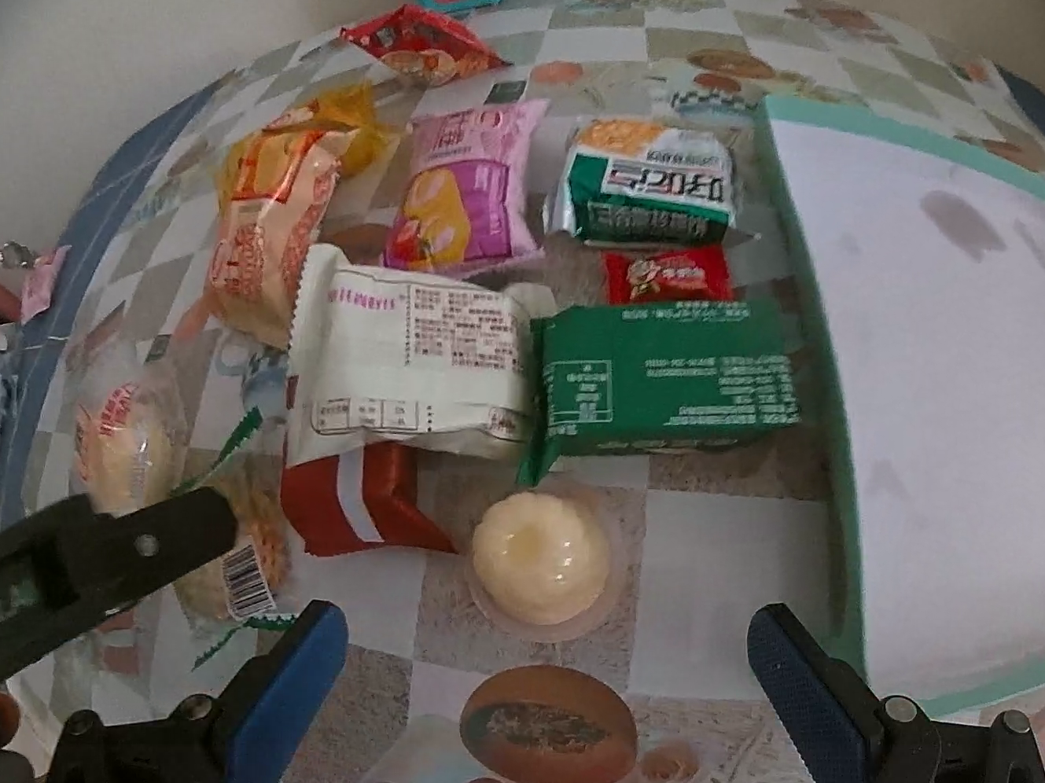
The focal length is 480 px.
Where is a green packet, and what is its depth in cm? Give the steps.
Position in the image: (663, 375)
Endpoints: (632, 306), (660, 450)
Apparent span = √((660 − 632)² + (450 − 306)²) = 147 px
True span ≈ 4.1 cm
Depth = focal length × true span ÷ apparent span = 480 × 4.1 ÷ 147 = 13.4 cm
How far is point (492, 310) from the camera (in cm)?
13.6
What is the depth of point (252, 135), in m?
0.17
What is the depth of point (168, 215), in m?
0.25
